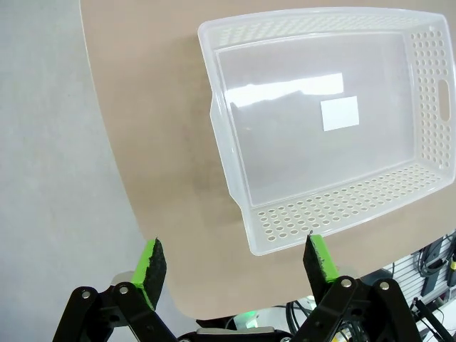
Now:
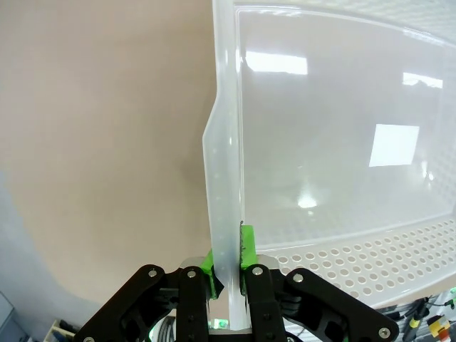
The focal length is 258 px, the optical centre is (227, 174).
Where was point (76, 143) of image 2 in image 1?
[252, 143]
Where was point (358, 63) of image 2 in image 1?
[420, 67]
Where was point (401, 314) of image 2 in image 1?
[443, 260]
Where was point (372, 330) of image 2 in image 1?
on the gripper
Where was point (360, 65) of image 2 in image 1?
[421, 67]
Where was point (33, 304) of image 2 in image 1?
out of view
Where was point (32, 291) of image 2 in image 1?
out of view
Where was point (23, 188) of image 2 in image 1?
[167, 208]
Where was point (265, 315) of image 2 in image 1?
on the gripper
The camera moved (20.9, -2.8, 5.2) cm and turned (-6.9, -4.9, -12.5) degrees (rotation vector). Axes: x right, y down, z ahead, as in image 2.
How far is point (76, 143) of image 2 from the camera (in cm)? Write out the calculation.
Same point in image 1: (252, 143)
Lens distortion: too large to triangulate
Depth ≈ 22.1 cm
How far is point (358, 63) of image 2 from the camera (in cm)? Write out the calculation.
Same point in image 1: (420, 67)
Lens distortion: too large to triangulate
Depth ≈ 16.2 cm
